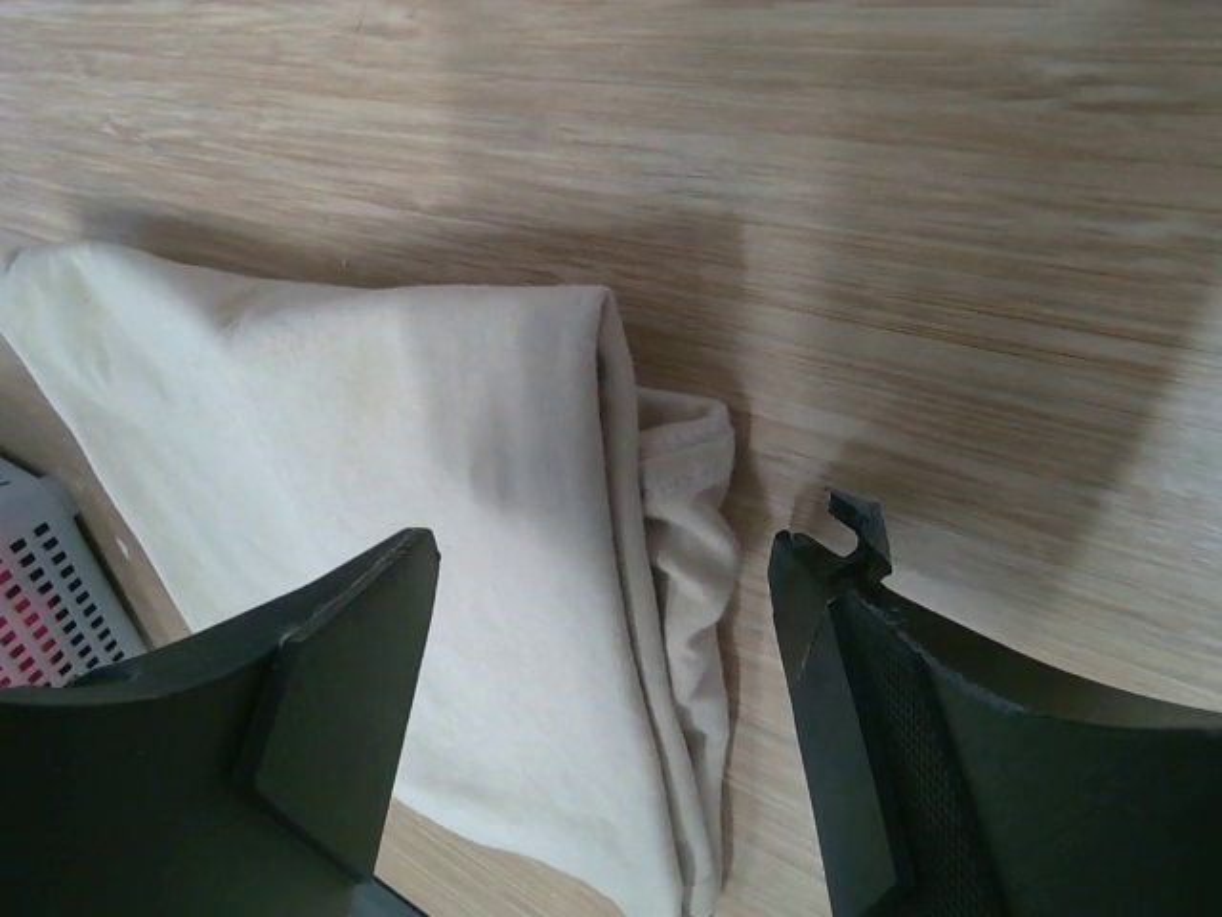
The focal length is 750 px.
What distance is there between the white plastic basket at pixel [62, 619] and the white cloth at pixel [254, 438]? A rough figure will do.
12 in
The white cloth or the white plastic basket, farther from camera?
The white plastic basket
